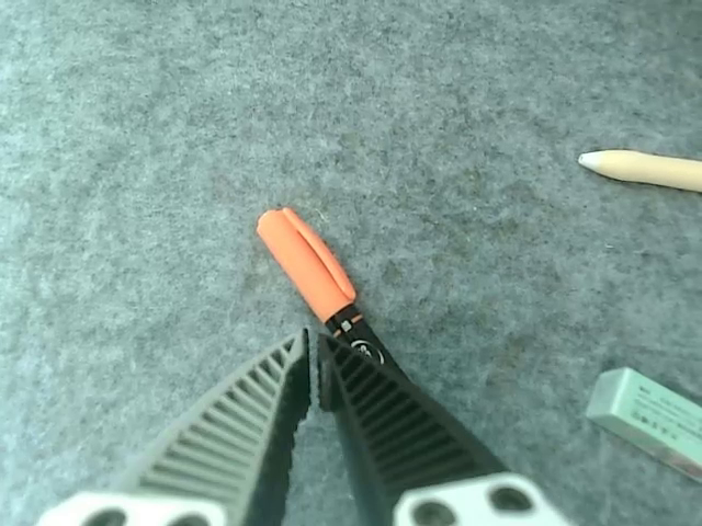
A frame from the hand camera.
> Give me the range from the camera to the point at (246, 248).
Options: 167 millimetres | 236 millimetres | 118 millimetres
167 millimetres
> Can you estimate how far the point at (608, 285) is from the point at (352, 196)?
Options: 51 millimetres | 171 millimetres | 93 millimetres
93 millimetres
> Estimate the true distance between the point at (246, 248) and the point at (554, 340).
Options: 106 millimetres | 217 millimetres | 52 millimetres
106 millimetres
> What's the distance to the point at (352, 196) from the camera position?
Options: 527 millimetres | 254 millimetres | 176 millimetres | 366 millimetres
176 millimetres
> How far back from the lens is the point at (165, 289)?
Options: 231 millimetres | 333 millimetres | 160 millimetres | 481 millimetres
160 millimetres
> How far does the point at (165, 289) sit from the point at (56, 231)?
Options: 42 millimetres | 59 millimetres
42 millimetres
